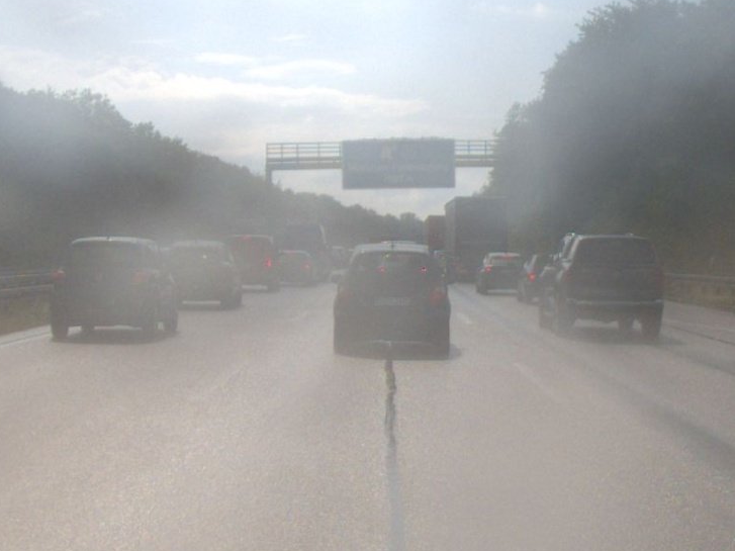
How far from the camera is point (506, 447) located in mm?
12627

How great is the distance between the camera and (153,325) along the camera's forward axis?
27.1 metres

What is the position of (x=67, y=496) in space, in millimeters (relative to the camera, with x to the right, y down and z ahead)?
(-1829, 1289, 10072)

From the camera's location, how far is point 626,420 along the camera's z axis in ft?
48.3

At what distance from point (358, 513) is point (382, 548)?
3.91 ft

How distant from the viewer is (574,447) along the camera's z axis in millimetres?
12438

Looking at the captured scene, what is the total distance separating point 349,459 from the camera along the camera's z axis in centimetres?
1224

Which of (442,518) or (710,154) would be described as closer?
(442,518)

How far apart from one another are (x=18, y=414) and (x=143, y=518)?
19.0 feet

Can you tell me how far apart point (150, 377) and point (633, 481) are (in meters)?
9.59

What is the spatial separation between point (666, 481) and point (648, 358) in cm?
1319

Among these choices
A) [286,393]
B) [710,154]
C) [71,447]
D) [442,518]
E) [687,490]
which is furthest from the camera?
[710,154]

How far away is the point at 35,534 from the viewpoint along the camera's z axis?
8788 millimetres

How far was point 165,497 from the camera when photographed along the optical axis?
10.00 metres

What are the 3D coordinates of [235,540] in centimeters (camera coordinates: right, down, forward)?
(-69, 131, 854)

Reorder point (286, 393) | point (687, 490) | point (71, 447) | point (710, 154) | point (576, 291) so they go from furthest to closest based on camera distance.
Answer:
point (710, 154) → point (576, 291) → point (286, 393) → point (71, 447) → point (687, 490)

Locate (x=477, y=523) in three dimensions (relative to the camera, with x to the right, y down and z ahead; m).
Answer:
(0.62, 1.33, 9.18)

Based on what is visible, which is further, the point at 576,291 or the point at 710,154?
the point at 710,154

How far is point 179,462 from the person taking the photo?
1177cm

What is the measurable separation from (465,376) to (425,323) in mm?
4111

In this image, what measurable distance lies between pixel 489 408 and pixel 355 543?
7.40 m

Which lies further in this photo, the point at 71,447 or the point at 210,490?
the point at 71,447

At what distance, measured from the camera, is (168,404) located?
627 inches
